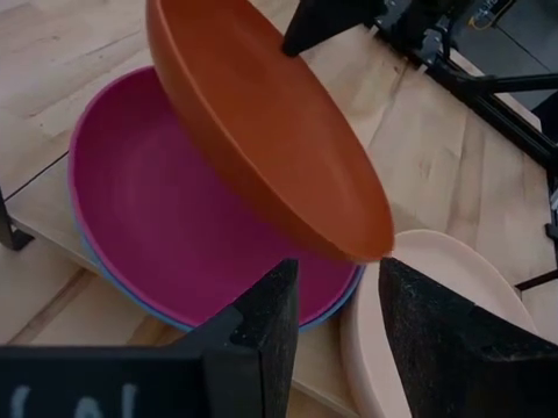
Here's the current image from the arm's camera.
What's the distance between the gripper's fingertips and the magenta plate seen at <193, 221>?
(A) 15.6 centimeters
(B) 9.6 centimeters
(C) 25.3 centimeters
(D) 5.9 centimeters
A

Exercise: find the lateral displacement from the fingertips to the blue plate seen at <176, 323>.
(A) left by 7.8 centimeters
(B) right by 7.8 centimeters
A

Along the gripper's forward direction, how far do the fingertips have left to the blue plate seen at <176, 323>?
(A) 6.1 centimeters
(B) 3.0 centimeters
A

In the wrist-mounted camera's picture, how far above or below the tool's aim does the blue plate seen at <176, 323> appear?
(A) up by 6.1 centimeters
(B) down by 6.1 centimeters
B

